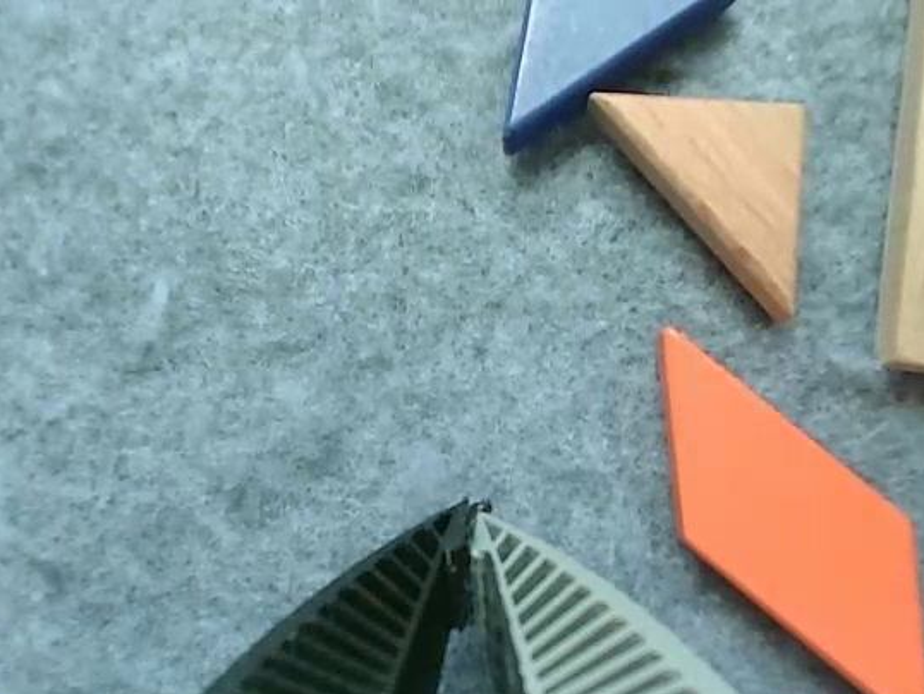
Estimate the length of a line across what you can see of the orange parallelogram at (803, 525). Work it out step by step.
Real size ≈ 2.5 cm
Edge pixels: (747, 594), (849, 469)
Size in the image = √((849 − 747)² + (594 − 469)²) = 161 px
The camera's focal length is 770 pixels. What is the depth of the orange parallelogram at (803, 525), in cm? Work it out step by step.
Depth = focal length × real size ÷ size in the image = 770 × 2.5 ÷ 161 = 12.0 cm
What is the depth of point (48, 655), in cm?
13.4
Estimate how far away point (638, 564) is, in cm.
13.0
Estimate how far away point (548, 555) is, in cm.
11.0
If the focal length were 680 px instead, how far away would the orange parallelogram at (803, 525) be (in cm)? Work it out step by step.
Depth = focal length × real size ÷ size in the image = 680 × 2.5 ÷ 161 = 10.6 cm
